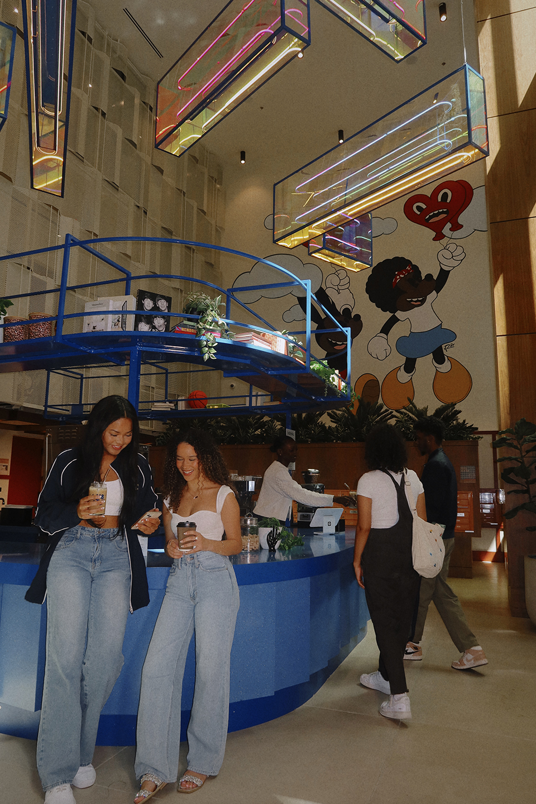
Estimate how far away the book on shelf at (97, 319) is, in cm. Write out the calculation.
Opposite edges: (97, 300), (97, 331)
True span ≈ 22.8 cm
Span in pixels = 331 - 300 = 31 px
Focal length ≈ 560 px
Distance = focal length × true span / span in pixels = 560 × 22.8 / 31 = 411.9 cm
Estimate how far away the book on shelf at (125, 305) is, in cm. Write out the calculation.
Opposite edges: (98, 299), (136, 299)
True span ≈ 28.1 cm
Span in pixels = 136 - 98 = 38 px
Distance = focal length × true span / span in pixels = 560 × 28.1 / 38 = 414.1 cm
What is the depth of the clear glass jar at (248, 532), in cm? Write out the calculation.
Opposite edges: (248, 516), (251, 551)
True span ≈ 23.7 cm
Span in pixels = √((251 - 248)² + (551 - 516)²) = 35 px
Distance = focal length × true span / span in pixels = 560 × 23.7 / 35 = 379.2 cm
